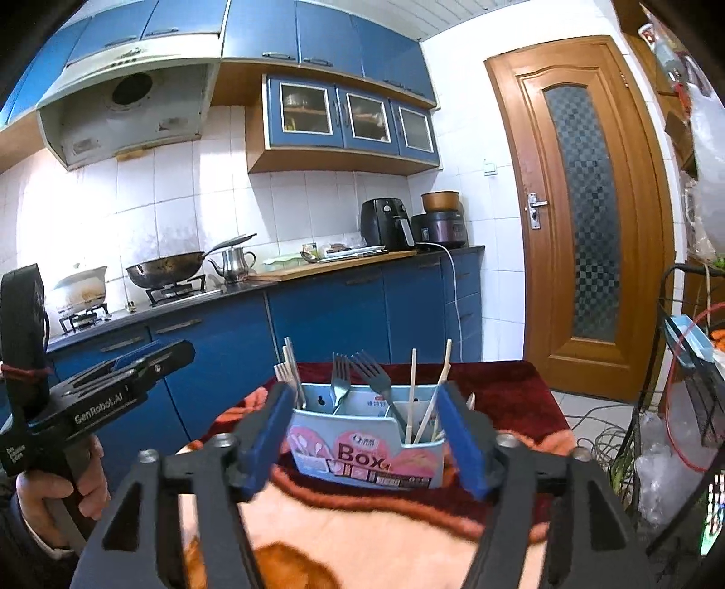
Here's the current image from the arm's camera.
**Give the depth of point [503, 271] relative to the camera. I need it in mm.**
~1437 mm

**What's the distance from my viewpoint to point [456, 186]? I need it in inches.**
~59.4 in

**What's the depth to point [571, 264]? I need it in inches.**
~41.1 in

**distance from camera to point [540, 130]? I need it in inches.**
~36.3 in

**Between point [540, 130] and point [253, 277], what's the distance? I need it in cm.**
~151.8 cm

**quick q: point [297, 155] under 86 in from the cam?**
yes

